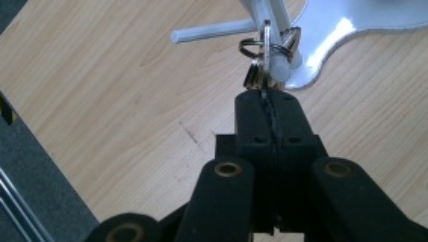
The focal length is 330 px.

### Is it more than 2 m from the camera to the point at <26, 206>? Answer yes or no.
No.

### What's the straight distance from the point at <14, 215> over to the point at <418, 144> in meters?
1.319

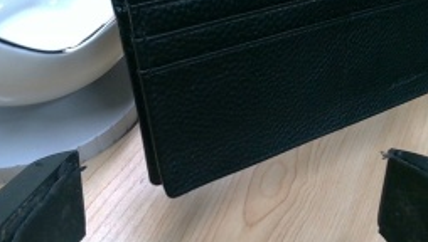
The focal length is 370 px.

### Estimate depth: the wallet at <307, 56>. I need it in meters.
0.156

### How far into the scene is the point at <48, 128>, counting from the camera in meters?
0.183

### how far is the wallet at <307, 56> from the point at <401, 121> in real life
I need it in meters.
0.125

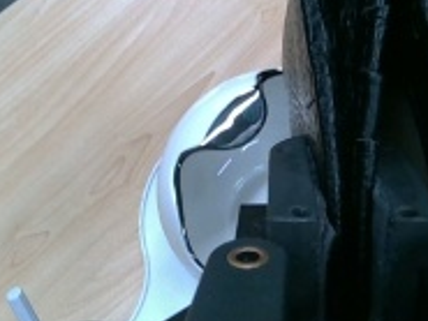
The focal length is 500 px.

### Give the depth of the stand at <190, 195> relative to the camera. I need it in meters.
0.255

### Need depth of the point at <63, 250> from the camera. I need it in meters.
0.361

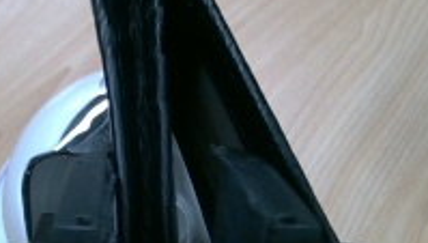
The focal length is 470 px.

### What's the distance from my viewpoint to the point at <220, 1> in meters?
0.395

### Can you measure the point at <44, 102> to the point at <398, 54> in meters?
0.272

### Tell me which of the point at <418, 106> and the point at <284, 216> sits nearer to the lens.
point at <284, 216>

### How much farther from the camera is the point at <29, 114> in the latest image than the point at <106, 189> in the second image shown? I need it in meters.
0.135

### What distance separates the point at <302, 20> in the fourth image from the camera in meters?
0.398

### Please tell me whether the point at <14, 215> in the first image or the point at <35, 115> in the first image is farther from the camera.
point at <14, 215> in the first image

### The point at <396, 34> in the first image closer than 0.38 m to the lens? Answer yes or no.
Yes.

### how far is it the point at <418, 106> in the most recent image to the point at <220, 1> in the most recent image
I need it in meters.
0.167

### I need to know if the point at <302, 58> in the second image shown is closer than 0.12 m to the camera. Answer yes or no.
No.

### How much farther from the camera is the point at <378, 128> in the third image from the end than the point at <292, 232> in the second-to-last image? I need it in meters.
0.161

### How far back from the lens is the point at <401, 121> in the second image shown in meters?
0.245

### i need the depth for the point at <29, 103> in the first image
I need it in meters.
0.415

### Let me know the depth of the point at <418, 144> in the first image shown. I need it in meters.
0.285

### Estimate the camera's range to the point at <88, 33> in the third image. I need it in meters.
0.437

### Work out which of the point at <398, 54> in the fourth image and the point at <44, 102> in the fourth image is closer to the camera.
point at <44, 102> in the fourth image

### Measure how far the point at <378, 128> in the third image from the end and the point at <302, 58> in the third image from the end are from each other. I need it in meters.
0.111

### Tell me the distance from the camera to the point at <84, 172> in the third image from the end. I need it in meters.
0.186

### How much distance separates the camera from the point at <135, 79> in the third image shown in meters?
0.412

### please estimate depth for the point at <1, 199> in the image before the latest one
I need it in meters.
0.383

